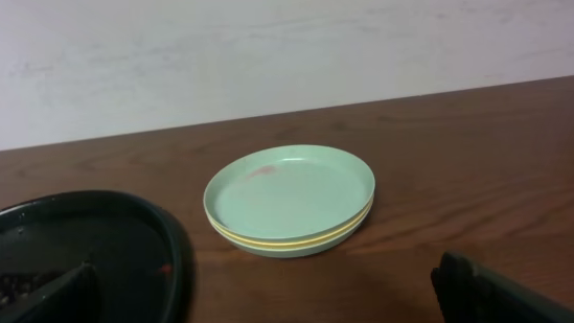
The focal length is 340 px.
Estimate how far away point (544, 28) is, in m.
0.54
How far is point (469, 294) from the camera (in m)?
0.08
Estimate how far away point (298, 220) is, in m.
0.36
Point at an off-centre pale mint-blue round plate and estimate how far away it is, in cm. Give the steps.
Location: (287, 193)
Endpoints: (205, 193), (372, 193)
Size in pixels = 372 - 205 = 167 px
Actual size ~ 18.3 cm
Distance = focal length * actual size / size in pixels = 340 * 18.3 / 167 = 37.3 cm
